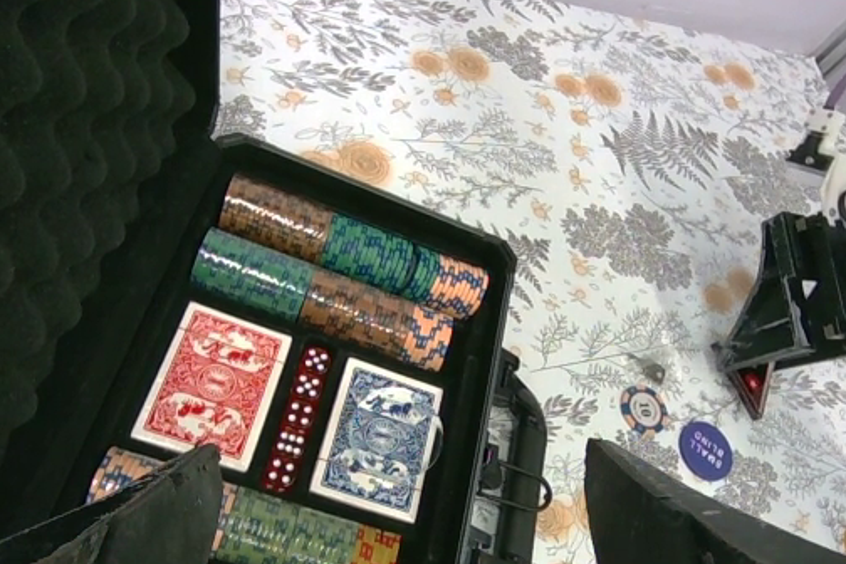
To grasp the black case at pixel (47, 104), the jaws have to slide left.
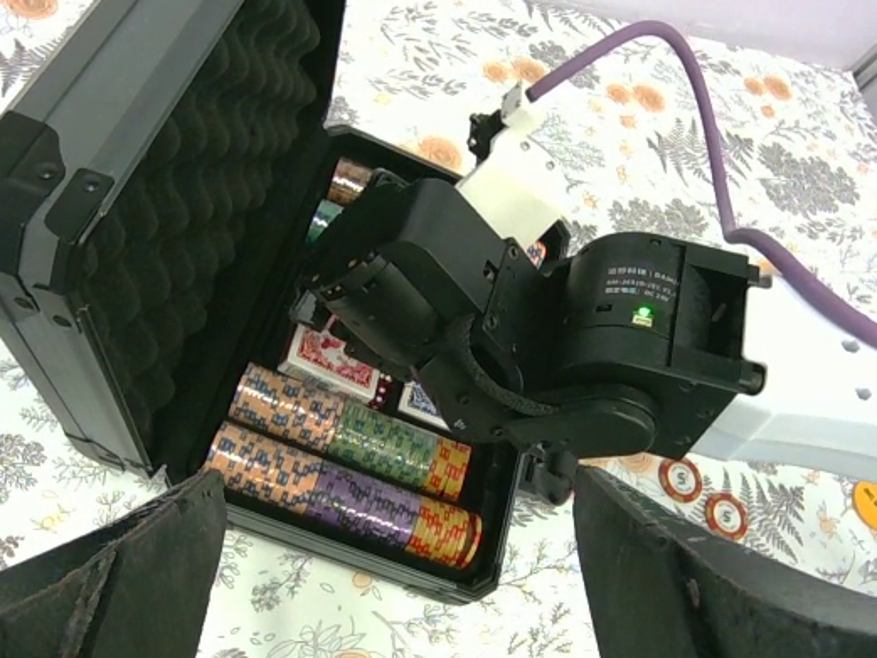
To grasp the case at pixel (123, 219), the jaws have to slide left.
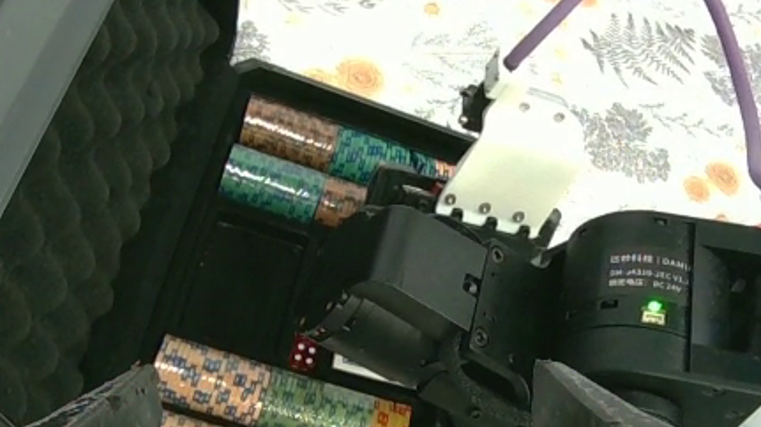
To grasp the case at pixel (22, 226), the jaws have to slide left.
